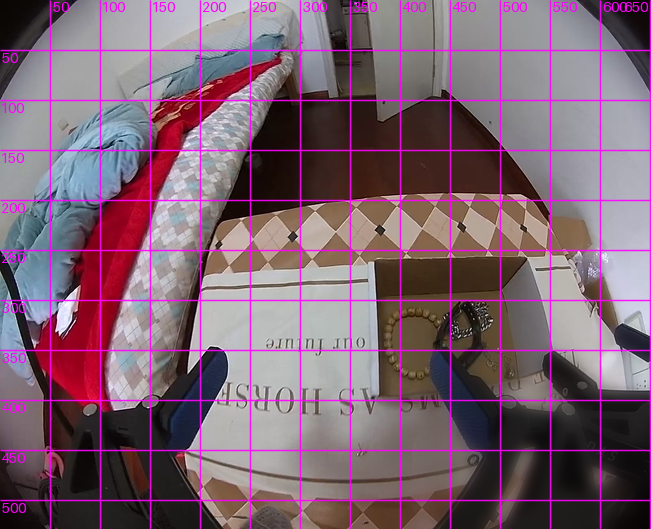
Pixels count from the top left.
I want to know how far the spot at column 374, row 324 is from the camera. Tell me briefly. It's roughly 197 mm from the lens.
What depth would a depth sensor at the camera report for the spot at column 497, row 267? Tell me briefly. The depth is 222 mm.
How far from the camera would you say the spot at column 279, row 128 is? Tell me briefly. The spot at column 279, row 128 sits about 1456 mm away.
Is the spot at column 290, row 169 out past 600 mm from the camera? Yes
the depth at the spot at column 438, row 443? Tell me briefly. About 193 mm from the camera.
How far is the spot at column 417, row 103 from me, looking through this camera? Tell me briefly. It's 1472 mm away.
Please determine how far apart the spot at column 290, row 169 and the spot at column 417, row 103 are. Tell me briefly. ~1208 mm
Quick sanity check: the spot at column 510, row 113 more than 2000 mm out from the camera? No
